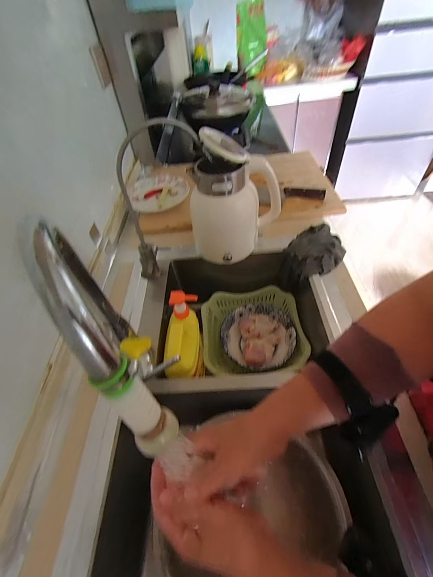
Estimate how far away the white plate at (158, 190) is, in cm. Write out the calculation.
Opposite edges: (128, 195), (190, 189)
True span ≈ 19.7 cm
Span in pixels = √((190 − 128)² + (195 − 189)²) = 62 px
Focal length ≈ 270 px
Depth = focal length × true span ÷ span in pixels = 270 × 19.7 ÷ 62 = 85.8 cm
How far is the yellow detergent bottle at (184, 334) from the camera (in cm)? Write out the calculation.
Opposite edges: (183, 290), (176, 378)
True span ≈ 17.9 cm
Span in pixels = √((183 − 176)² + (378 − 290)²) = 88 px
Depth = focal length × true span ÷ span in pixels = 270 × 17.9 ÷ 88 = 54.9 cm
